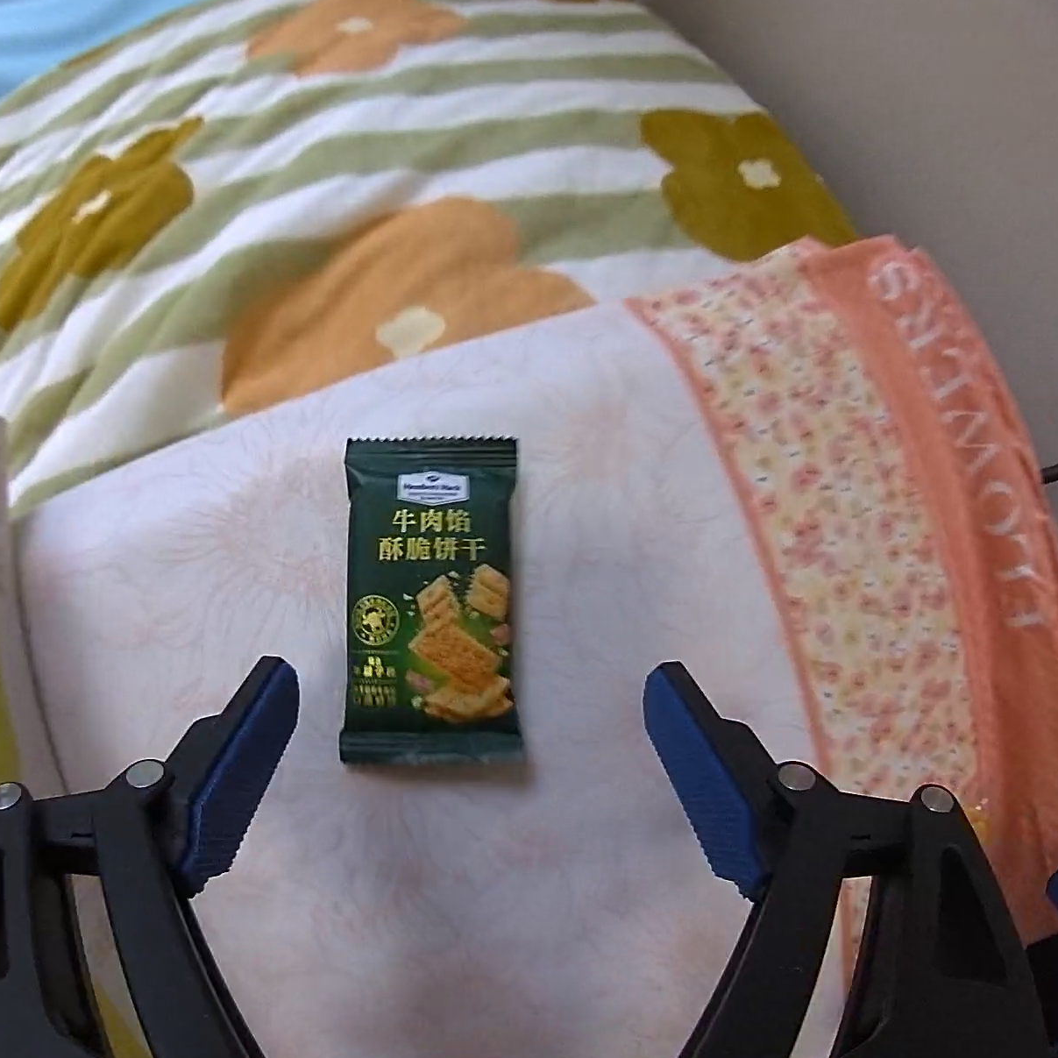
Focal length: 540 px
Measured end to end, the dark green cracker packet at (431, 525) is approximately 0.094 m.
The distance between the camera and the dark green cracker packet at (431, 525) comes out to 0.154 m.
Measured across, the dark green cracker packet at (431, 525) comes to 0.046 m.
